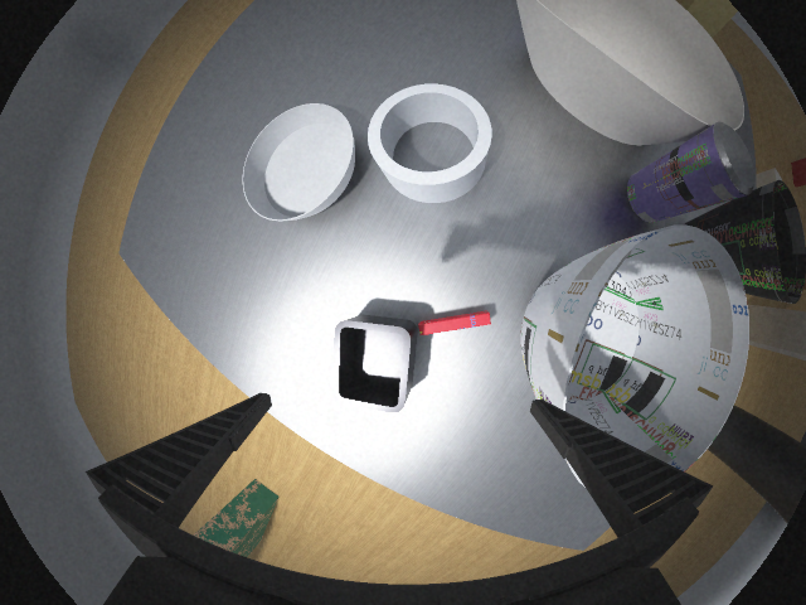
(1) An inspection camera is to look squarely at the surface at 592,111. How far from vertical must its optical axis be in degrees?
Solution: 72 degrees
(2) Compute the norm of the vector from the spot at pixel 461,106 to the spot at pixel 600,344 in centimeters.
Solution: 23.8 cm
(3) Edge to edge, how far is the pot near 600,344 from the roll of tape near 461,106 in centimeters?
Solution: 9.5 cm
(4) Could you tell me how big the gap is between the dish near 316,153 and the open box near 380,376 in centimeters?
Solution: 9.9 cm
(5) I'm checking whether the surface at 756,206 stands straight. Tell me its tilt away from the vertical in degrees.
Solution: 4 degrees
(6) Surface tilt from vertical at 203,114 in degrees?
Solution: 90 degrees
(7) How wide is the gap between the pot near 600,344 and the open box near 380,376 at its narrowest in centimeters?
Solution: 8.5 cm
